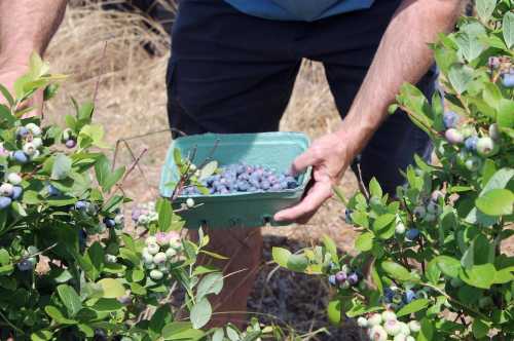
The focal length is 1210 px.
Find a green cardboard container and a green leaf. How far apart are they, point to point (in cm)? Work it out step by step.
Green cardboard container: at (236, 153), depth ~ 176.8 cm
Green leaf: at (397, 271), depth ~ 115.4 cm
Gap across the image ~ 20.3 cm
Depth gap = 176.8 - 115.4 = 61.4 cm
Distance = sqrt(gap across the image**2 + depth gap**2) = sqrt(20.3**2 + 61.4**2) = 64.7 cm
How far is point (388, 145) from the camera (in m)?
1.913
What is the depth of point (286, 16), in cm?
182.7
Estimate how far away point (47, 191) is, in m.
1.152
